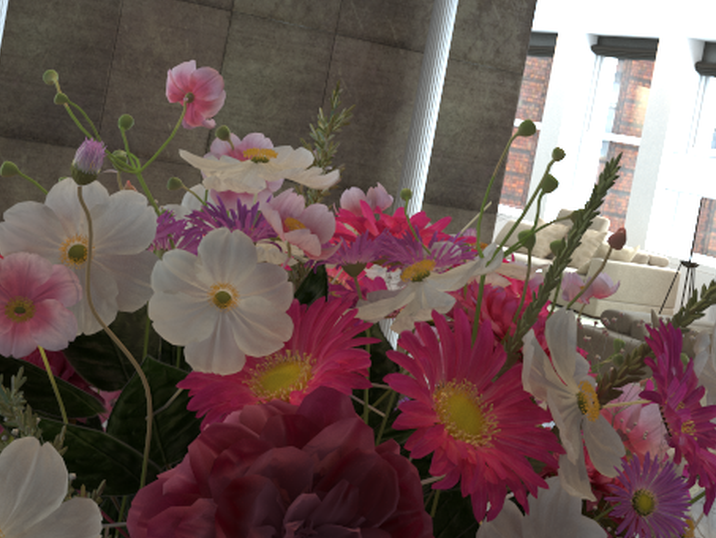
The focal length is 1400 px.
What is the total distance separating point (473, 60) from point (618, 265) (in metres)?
4.45

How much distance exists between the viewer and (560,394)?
51cm

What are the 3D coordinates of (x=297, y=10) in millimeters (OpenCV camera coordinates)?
(-388, -1669, 8955)

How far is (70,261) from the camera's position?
57cm

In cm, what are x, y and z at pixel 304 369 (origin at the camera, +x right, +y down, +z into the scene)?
(-2, 4, 52)

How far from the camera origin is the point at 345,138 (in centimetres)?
930

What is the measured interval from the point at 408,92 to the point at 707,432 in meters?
8.97

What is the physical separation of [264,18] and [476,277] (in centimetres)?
842

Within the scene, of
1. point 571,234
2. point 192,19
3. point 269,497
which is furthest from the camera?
point 192,19

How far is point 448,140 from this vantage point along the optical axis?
31.8ft

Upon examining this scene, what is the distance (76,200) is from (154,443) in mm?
107

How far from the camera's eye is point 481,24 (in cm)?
964

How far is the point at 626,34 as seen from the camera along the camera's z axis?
1580 centimetres

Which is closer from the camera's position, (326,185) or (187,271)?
(187,271)

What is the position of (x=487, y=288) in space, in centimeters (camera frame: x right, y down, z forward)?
(5, 1, 59)

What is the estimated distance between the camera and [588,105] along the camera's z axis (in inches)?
658

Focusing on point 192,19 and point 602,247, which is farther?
point 602,247

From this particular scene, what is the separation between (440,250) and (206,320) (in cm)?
11

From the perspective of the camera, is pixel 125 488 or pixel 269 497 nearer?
pixel 269 497

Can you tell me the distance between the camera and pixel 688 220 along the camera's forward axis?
49.5 ft

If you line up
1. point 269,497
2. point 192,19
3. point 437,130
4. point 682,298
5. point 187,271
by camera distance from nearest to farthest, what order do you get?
point 269,497
point 187,271
point 192,19
point 437,130
point 682,298

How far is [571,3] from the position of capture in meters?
13.8

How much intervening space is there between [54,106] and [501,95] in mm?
3219
